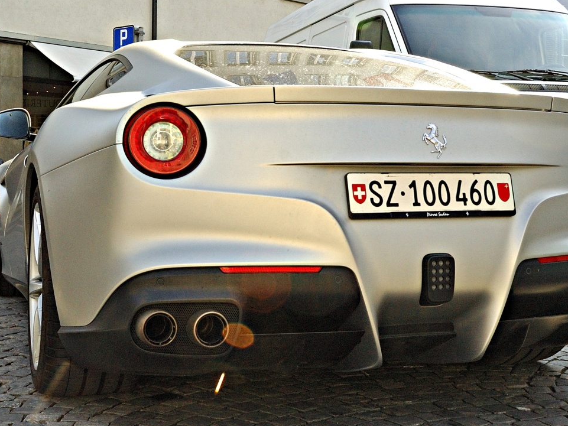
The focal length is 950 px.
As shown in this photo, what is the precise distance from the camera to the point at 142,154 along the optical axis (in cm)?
292

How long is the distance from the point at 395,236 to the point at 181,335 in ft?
2.38

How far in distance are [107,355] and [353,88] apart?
114 cm

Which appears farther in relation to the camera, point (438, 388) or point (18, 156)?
point (18, 156)

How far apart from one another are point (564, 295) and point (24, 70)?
17219 millimetres

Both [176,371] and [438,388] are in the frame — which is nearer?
[176,371]

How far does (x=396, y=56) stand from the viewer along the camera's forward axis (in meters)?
4.32

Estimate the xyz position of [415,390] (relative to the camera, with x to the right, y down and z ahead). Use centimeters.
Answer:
(53, 72, 384)

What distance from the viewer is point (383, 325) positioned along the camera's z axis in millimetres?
3015

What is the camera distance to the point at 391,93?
120 inches

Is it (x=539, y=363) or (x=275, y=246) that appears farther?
(x=539, y=363)

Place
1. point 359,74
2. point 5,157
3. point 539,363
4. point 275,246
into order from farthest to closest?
point 5,157 → point 539,363 → point 359,74 → point 275,246

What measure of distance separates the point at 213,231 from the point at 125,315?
1.21ft

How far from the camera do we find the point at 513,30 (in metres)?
7.55

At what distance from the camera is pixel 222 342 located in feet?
9.46

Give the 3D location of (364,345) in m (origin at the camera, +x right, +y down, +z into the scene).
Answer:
(0.26, 0.42, 3.00)

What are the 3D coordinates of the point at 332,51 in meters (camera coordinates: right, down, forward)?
(0.21, -0.71, 4.16)

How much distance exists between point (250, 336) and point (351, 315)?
32cm

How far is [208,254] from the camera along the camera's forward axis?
2.85m

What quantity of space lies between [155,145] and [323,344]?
0.81m

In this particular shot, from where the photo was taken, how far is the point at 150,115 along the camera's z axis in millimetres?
2938

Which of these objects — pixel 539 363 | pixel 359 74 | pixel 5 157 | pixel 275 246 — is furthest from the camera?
pixel 5 157

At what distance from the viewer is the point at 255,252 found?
2871 mm
